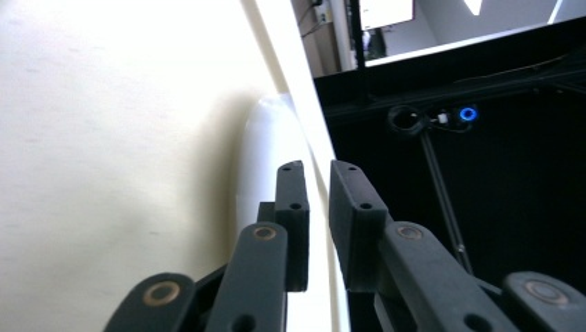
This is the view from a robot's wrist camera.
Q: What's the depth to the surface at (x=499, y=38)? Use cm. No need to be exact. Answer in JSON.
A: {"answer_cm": 126}
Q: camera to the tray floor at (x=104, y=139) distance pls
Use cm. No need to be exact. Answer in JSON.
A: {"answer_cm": 8}
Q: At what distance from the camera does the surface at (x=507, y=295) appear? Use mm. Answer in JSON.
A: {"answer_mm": 54}
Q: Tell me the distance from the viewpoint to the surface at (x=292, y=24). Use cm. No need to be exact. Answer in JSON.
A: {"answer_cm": 42}
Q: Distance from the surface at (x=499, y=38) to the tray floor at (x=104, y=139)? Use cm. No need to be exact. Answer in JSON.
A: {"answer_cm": 159}
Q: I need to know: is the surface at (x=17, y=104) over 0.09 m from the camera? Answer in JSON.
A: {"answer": false}
